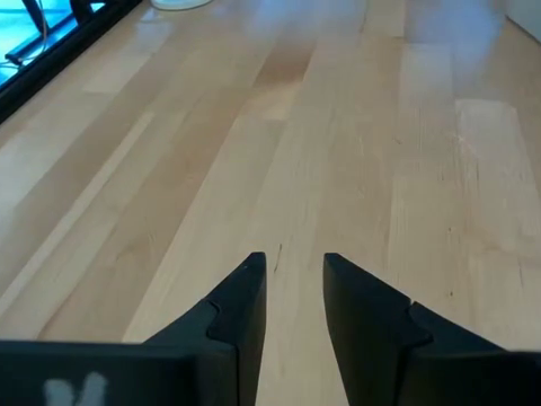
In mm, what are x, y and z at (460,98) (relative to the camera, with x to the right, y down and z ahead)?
(169, -93, 335)

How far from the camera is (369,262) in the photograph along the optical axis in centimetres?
22.7

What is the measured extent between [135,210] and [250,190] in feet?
0.285

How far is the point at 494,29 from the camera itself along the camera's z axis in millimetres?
415

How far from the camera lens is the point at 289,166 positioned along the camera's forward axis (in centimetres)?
28.9

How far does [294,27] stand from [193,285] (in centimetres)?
36.2

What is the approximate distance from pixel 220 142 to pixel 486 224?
207mm

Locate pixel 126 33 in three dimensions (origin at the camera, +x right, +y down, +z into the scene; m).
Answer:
(-0.193, -0.228, 0.479)

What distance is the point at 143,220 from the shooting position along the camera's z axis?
259 mm

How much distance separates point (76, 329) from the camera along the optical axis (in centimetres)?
20.5

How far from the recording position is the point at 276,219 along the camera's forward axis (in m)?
0.253

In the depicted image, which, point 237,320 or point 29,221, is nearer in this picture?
point 237,320

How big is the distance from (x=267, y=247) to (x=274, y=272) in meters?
0.019

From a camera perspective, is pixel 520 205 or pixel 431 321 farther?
pixel 520 205

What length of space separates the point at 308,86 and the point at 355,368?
32.2 centimetres

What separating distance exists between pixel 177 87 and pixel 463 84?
10.99 inches

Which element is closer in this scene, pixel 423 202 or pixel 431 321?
pixel 431 321

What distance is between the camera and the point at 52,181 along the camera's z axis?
0.294 meters

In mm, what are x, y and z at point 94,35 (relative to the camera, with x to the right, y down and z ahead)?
(-234, -222, 471)

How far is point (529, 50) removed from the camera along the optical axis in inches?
15.08

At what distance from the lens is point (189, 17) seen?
19.61 inches

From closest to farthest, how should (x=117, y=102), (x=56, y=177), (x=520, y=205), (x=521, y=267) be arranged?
1. (x=521, y=267)
2. (x=520, y=205)
3. (x=56, y=177)
4. (x=117, y=102)

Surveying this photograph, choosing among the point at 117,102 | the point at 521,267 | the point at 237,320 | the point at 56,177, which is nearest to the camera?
the point at 237,320
